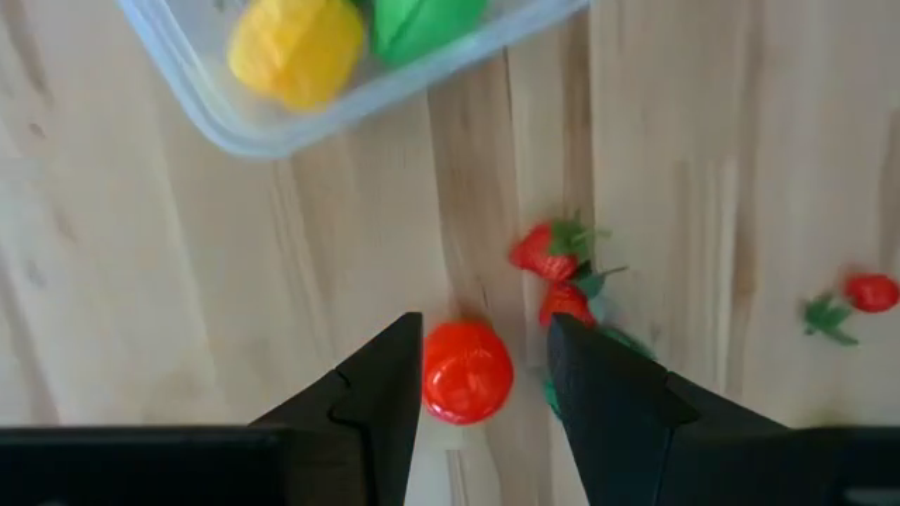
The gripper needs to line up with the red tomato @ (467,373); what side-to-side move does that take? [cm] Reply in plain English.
Roughly 0.3cm left for the red tomato @ (467,373).
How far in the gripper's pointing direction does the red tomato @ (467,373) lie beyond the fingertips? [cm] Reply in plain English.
Looks like 10.3cm.
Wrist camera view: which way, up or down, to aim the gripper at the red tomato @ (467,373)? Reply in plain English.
Down, in its own frame.
